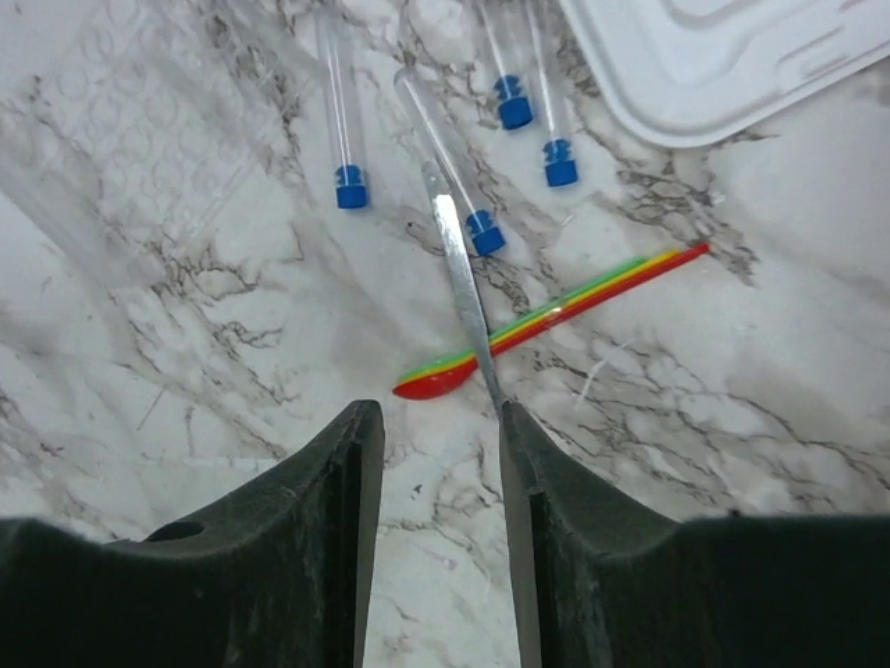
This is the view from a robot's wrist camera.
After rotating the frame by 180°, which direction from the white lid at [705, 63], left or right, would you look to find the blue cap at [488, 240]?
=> right
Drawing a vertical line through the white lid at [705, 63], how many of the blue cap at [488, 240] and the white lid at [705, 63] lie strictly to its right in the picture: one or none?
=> none
